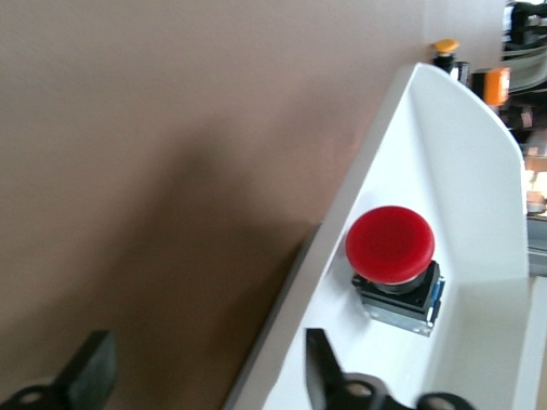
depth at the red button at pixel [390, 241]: 0.187 meters
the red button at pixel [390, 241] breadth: 0.037 meters
